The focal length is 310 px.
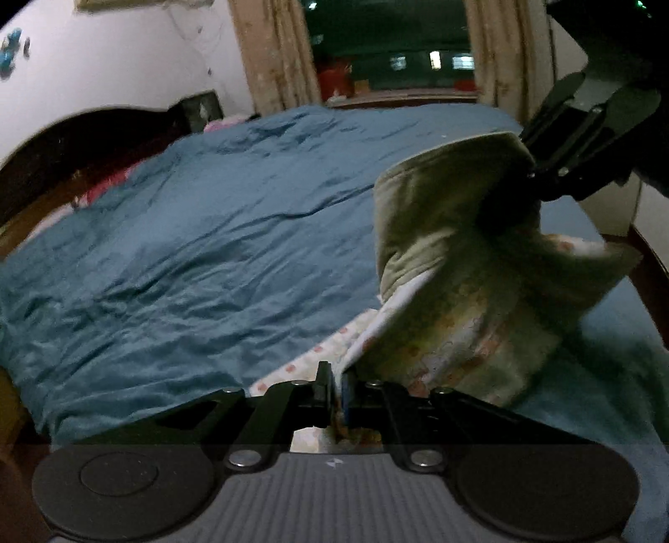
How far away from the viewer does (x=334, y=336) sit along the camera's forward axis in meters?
0.327

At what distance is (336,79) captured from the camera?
209.8 cm

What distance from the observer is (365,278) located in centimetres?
39.7

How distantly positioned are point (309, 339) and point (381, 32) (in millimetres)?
3003

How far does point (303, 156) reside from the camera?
3.051 ft

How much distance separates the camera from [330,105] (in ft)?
6.793

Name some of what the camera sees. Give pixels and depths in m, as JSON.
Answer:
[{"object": "rumpled teal blanket", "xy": [188, 251], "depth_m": 0.555}]

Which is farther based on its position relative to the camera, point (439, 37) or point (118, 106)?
point (439, 37)

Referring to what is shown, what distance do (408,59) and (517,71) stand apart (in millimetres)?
1215

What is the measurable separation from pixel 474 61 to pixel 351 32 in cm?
133.6

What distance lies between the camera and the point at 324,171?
78.4 cm

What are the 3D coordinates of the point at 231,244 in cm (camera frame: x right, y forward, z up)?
(-19.1, 53.9, 9.0)

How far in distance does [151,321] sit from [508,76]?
7.367ft

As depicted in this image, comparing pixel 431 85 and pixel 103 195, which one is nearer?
pixel 103 195

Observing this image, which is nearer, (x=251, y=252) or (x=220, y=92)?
(x=251, y=252)

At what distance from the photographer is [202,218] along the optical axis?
69.9 cm

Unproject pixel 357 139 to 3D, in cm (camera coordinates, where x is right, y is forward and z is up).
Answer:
(7.2, 98.1, 53.5)

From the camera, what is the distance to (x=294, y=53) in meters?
1.743
